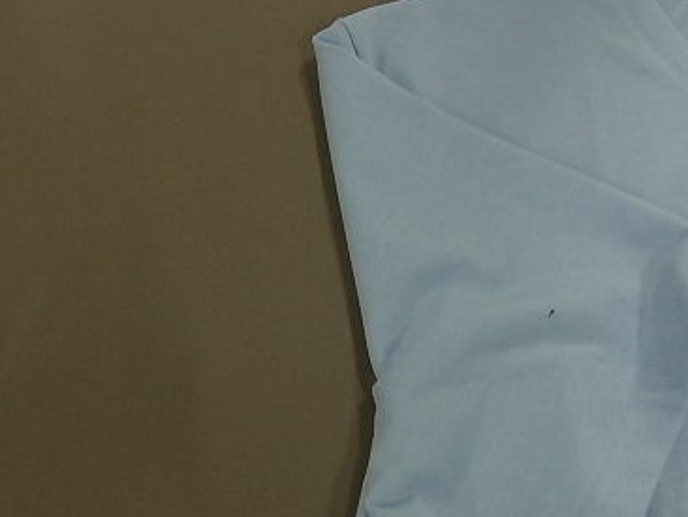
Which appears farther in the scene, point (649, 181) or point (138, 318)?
point (649, 181)

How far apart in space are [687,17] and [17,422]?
357 mm

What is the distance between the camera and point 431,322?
0.35 meters

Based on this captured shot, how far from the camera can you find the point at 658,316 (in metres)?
0.36

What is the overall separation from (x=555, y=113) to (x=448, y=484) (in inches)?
7.05

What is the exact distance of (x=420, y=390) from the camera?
1.104ft

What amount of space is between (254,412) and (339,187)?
102mm

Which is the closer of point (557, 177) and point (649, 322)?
point (649, 322)

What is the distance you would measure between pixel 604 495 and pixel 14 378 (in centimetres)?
22.9

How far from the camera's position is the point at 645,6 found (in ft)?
1.41

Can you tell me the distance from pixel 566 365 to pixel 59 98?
0.24 metres

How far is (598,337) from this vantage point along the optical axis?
1.150ft

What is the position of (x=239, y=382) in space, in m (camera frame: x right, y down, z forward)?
(-0.041, 0.049, 0.342)

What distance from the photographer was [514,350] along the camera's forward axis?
1.133 ft

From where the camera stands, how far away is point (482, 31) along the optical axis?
0.41 metres

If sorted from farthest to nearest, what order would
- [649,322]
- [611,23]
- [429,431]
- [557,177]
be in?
[611,23] > [557,177] > [649,322] > [429,431]

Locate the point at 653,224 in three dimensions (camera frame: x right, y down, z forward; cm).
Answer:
(13.5, -1.5, 38.0)

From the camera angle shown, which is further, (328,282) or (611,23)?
(611,23)

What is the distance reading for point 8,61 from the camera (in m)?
0.39

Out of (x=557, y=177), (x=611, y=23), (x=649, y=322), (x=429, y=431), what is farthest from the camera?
(x=611, y=23)

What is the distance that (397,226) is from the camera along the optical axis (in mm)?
368

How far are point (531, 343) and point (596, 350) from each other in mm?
27

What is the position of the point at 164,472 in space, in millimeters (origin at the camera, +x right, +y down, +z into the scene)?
(-67, 80, 326)
